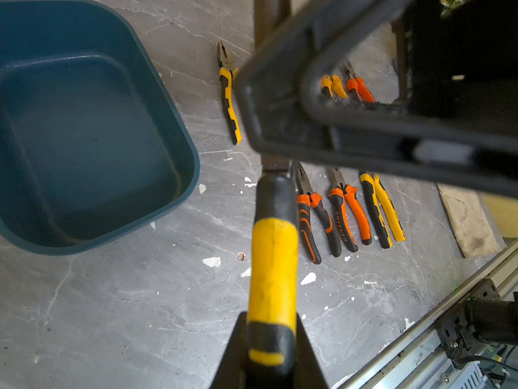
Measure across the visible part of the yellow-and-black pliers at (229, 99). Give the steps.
Real size ≈ 15.0 cm
Opposite edges: (227, 50), (232, 142)
Size in the image = √((232 − 227)² + (142 − 50)²) = 92 px
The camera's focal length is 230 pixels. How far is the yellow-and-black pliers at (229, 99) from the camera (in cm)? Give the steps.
Distance from the camera = focal length × real size ÷ size in the image = 230 × 15.0 ÷ 92 = 37.5 cm
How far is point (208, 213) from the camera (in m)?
0.301
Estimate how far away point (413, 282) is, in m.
0.402
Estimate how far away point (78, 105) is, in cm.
27.7
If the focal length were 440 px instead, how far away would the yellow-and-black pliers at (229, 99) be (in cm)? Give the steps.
Distance from the camera = focal length × real size ÷ size in the image = 440 × 15.0 ÷ 92 = 71.7 cm
